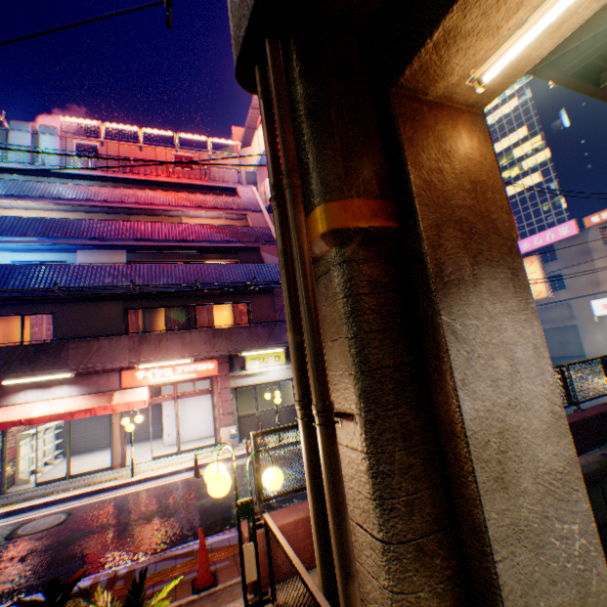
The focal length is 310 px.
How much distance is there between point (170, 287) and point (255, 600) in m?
12.5

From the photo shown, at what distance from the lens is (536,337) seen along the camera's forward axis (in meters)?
3.62

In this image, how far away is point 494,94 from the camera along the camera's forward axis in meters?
3.93

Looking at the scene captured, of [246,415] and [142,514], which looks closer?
[142,514]

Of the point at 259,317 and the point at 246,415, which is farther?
the point at 259,317

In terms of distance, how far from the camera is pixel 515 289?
3.67 meters

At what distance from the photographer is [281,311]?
1603 centimetres

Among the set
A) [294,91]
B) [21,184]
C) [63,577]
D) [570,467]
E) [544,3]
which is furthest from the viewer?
[21,184]

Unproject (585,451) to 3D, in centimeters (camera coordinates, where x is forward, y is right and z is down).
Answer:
(778, 702, 367)

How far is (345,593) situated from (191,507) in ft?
24.7

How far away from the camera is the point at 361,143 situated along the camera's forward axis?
3712 mm

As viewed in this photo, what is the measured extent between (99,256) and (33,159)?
32.0ft

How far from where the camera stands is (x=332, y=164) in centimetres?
357

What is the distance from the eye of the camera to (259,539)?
472 cm

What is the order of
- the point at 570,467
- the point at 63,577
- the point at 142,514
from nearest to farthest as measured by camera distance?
the point at 570,467 < the point at 63,577 < the point at 142,514

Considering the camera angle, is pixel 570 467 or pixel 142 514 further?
pixel 142 514

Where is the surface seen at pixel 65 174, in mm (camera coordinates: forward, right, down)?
(19348, -14653, -7987)

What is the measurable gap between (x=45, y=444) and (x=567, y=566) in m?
20.3

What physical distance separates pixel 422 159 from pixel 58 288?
14.6 metres

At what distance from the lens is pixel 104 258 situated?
16245mm

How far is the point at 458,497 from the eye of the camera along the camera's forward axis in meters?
3.08

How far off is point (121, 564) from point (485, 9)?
1049 cm

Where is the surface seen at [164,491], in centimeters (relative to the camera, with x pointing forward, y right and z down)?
(1049, -460, 624)
